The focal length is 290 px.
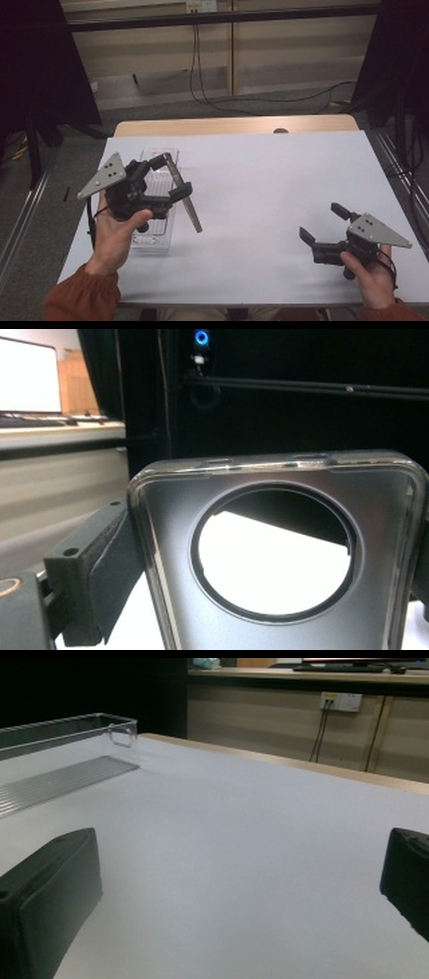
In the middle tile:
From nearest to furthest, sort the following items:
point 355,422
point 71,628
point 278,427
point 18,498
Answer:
1. point 71,628
2. point 355,422
3. point 278,427
4. point 18,498

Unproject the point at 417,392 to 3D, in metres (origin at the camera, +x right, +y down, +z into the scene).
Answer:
(0.707, -0.339, 0.947)

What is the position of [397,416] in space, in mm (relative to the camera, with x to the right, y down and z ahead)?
(689, -276, 1032)

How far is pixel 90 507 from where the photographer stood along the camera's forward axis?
1889 mm

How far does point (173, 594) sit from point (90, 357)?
2.431 metres

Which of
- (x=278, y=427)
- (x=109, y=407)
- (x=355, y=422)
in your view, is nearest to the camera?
(x=355, y=422)

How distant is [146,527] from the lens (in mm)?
82

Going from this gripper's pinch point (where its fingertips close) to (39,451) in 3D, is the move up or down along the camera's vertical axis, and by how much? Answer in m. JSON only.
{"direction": "up", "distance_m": 0.147}

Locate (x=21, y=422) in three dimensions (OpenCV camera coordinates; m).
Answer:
(-1.037, -0.365, 1.654)

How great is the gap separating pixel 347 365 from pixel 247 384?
17.49 inches

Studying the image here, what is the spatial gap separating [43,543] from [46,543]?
0.046 feet

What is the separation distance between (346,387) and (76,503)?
1.577m

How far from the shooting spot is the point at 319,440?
1.251m

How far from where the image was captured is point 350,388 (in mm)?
1072

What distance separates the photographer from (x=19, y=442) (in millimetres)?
1153

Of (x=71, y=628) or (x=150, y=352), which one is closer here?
(x=71, y=628)

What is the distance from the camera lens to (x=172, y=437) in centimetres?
159.7

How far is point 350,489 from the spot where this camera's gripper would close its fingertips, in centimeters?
4.3

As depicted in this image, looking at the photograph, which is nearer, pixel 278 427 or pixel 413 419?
pixel 413 419

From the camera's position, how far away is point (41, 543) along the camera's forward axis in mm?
1894

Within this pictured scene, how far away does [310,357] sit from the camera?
119.1 centimetres

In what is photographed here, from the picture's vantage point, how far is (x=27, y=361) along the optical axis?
65.70 inches

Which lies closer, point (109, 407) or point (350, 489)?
point (350, 489)

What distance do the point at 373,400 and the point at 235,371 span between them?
2.186ft

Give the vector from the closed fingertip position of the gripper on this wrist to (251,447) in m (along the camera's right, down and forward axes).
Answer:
(0.173, -0.224, 1.373)

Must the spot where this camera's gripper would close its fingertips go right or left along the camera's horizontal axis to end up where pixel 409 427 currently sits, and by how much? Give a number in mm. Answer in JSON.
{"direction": "right", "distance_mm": 707}

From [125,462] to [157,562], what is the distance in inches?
81.01
